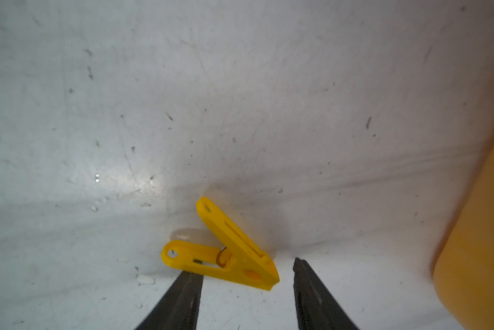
[request] Would lining up on the yellow clothespin at 219,251 mean heading right? Format: JSON
[reply] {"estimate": false}
